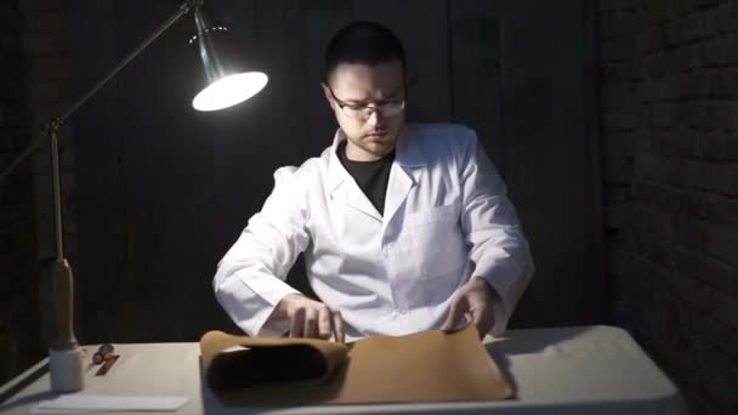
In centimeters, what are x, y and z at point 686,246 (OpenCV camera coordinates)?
(79, 10, 238)

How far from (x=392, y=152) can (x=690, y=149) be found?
72cm

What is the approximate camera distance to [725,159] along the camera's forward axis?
210cm

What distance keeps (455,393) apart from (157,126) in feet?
5.84

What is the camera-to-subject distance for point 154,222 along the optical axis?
290cm

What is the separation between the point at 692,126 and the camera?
91.0 inches

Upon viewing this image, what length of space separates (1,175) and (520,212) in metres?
1.65

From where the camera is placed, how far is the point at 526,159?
2883mm

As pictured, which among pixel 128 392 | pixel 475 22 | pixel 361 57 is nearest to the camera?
pixel 128 392

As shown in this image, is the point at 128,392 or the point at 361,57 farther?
the point at 361,57

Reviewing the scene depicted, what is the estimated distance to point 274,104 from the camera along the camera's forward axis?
113 inches

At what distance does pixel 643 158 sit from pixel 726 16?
75 cm

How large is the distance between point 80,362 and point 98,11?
5.16 feet

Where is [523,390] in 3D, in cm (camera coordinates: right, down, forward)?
(22, 26, 139)

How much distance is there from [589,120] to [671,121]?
410 mm

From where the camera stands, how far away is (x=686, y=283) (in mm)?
2387

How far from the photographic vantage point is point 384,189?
88.1 inches

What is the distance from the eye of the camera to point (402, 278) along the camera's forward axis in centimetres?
216

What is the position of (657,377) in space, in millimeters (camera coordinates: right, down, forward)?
(423, 250, 1413)

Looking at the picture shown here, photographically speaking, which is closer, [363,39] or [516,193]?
[363,39]

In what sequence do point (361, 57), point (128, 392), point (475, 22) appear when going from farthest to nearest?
point (475, 22) → point (361, 57) → point (128, 392)

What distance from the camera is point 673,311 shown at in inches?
99.2

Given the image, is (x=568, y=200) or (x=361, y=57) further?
(x=568, y=200)
